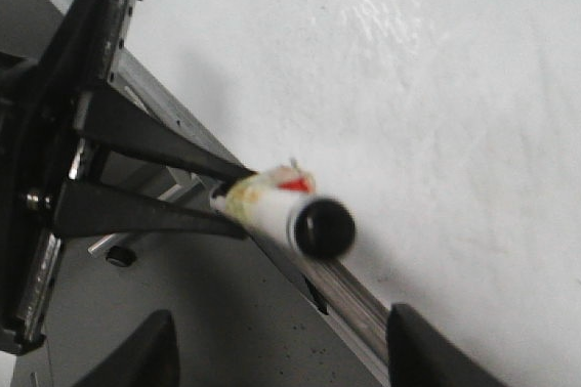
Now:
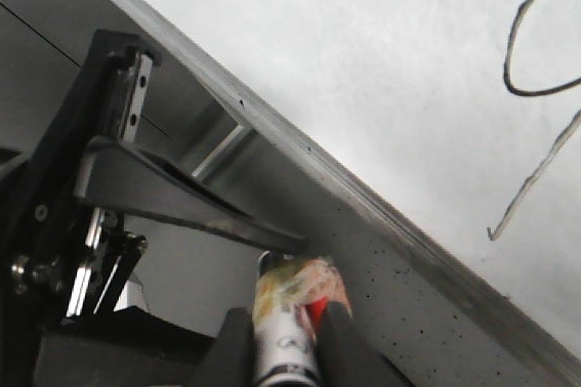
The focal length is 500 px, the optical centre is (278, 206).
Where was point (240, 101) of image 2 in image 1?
[177, 121]
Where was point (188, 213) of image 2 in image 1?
moved
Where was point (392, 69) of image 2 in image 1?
[317, 100]
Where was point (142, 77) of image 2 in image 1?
moved
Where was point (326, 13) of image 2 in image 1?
[265, 47]
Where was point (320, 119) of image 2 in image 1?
[249, 143]
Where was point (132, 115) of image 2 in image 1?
moved
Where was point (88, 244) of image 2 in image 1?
moved
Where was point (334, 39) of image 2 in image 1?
[270, 70]
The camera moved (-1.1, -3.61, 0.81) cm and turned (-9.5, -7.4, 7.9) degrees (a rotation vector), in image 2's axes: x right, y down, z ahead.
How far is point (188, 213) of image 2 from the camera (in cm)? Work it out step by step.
Same point in image 1: it moved, so can't triangulate
Depth ≈ 15.6 cm
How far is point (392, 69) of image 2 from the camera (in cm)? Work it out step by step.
Same point in image 1: (317, 100)
Lens distortion: small
With the camera's turn undone = (317, 100) rotated by (9.5, 7.4, -7.9) degrees = (365, -3)
Parallax in y = -3 − 69 = -72 px
Pixels from centre = -3 − 206 = -209 px
Depth = (focal length × move down − pixels from centre × move ahead) / parallax = (500 × (-3.61) − (-209) × 0.81) / (-72) = (-1805 − (-169.29)) / (-72) = -1635.71 / (-72) = 22.7 cm
